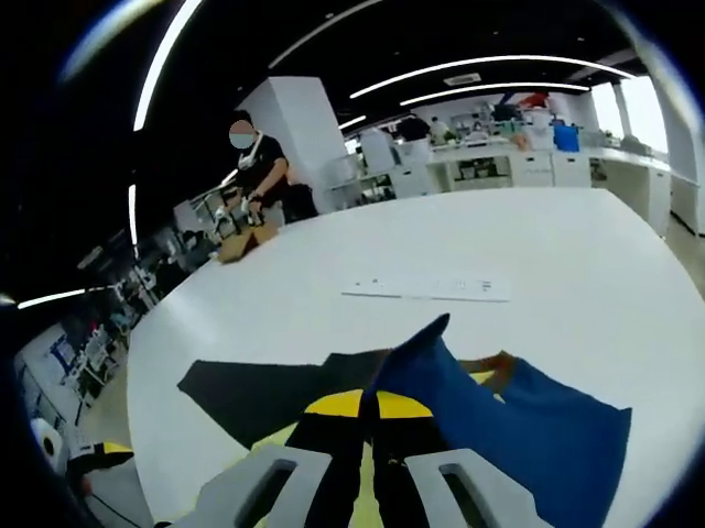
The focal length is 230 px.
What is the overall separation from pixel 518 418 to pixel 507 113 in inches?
233.65

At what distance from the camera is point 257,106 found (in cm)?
220.5

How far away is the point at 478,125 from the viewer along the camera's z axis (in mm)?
4031

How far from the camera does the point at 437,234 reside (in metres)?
0.505

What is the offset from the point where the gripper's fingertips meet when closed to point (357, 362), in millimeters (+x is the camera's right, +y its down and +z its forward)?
(-19, 42, 147)

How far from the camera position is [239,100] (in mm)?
2229

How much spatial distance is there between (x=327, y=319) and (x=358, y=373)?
134mm

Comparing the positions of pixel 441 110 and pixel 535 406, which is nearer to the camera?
pixel 535 406

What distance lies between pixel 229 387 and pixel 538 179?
7.533 feet

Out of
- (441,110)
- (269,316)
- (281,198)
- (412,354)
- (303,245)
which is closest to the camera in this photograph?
(412,354)

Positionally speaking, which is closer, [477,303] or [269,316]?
[477,303]

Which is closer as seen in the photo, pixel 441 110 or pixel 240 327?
pixel 240 327

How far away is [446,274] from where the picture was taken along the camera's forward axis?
36.9cm

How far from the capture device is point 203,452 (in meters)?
0.202

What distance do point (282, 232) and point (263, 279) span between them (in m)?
0.583

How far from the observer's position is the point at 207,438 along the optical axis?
224 mm

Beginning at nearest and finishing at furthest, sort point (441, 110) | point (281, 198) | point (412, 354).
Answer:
1. point (412, 354)
2. point (281, 198)
3. point (441, 110)

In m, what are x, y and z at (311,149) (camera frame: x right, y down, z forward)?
(-0.660, -1.674, 2.525)

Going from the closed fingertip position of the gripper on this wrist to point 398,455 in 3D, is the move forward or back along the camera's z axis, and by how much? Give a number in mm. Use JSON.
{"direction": "back", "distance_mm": 70}

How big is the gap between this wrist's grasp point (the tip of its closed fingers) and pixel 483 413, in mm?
109

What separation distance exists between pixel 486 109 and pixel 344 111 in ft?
11.091

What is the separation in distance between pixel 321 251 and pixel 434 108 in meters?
5.948

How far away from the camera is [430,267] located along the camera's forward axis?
40.3 centimetres

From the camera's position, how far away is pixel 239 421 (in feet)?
0.792

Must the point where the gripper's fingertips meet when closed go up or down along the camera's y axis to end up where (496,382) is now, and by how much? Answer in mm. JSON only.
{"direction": "down", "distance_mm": 41}

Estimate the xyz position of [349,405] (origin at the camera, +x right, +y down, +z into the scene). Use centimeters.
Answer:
(-0.6, 5.1, 8.8)

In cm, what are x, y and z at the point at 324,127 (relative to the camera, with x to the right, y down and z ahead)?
(-55.3, -217.5, 270.1)
